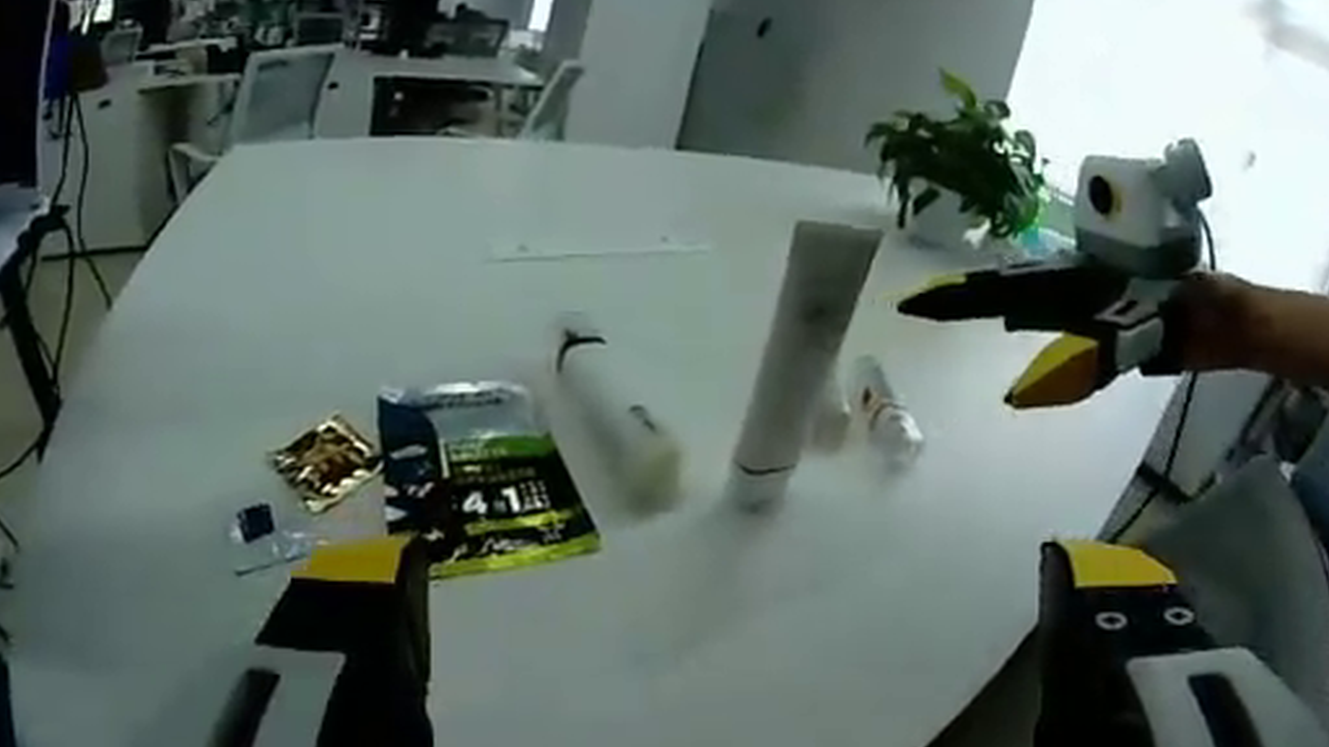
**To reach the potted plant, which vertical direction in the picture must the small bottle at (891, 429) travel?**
Up.

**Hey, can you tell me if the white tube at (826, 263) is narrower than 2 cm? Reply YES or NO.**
NO.

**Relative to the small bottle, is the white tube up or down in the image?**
Up.

